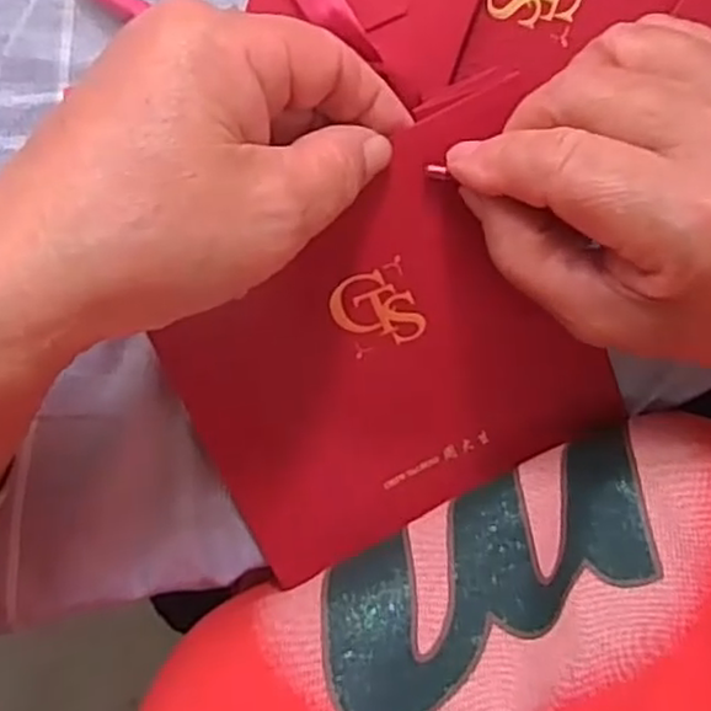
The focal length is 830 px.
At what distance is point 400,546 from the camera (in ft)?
0.93

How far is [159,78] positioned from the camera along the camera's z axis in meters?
0.18

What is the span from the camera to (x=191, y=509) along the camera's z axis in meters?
0.29

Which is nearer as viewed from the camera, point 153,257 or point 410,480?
point 153,257

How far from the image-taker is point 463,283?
26.6 centimetres

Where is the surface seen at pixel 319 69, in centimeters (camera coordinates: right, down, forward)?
(-0.9, -7.3, 20.8)

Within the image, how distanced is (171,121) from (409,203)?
8.9 centimetres

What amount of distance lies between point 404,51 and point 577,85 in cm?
7.4

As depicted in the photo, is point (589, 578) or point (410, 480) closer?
point (589, 578)

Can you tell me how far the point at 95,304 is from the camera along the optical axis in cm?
18.0

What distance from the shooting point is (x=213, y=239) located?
184mm

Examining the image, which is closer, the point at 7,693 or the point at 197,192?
the point at 197,192

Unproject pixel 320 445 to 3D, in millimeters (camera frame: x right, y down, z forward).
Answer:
(-12, 31, 289)

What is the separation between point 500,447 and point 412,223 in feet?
0.32

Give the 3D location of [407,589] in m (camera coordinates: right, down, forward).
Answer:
(0.017, 0.075, 0.273)

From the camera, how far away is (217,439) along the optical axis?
0.28 metres

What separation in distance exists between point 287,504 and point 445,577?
0.06 meters

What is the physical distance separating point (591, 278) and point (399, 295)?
0.212 ft

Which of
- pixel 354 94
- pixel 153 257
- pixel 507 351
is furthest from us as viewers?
pixel 507 351

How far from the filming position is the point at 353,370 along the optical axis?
0.28 meters

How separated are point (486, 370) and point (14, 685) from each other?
0.28 m

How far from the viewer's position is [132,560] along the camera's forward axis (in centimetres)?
29.1

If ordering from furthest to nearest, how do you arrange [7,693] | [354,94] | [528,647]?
[7,693] → [528,647] → [354,94]
